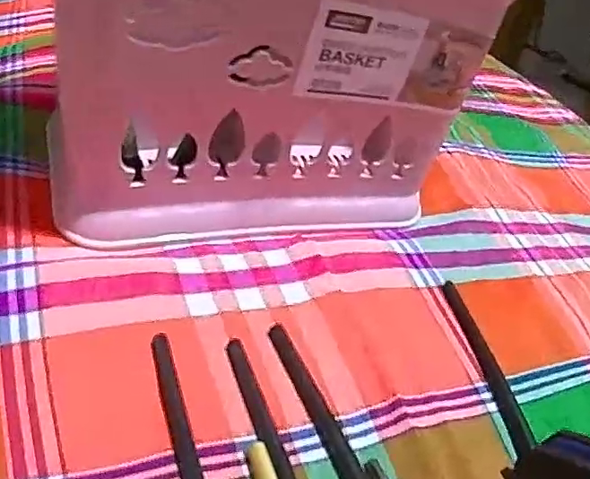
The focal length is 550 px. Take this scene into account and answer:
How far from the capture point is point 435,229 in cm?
22.7

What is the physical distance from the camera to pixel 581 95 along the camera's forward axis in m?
3.312

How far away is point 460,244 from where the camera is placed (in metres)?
0.223

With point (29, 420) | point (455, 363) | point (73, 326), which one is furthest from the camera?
point (455, 363)

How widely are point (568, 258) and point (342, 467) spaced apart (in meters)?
0.168

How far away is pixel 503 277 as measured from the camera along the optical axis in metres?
0.214

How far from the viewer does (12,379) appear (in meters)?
0.128

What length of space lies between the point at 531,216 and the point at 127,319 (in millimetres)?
201

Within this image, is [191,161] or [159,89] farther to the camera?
[191,161]

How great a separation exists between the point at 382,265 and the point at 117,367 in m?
0.101

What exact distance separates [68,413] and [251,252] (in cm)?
8.5

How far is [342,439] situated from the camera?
13.9 cm

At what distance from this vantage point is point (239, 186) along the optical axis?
188mm

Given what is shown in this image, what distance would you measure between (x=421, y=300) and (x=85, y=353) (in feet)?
0.371

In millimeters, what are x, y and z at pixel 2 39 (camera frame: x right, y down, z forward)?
(-183, -146, 316)

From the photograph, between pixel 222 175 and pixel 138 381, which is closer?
pixel 138 381

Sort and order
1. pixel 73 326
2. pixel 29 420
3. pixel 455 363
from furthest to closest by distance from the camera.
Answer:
pixel 455 363 → pixel 73 326 → pixel 29 420

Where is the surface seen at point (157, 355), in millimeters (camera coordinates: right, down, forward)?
(-38, 32, 146)

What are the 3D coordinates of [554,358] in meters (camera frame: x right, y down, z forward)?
(0.098, 0.038, 0.186)

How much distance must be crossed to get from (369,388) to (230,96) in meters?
0.095

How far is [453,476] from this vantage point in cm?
13.9

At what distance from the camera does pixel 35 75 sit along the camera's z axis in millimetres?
248

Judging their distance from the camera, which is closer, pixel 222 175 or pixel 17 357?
pixel 17 357
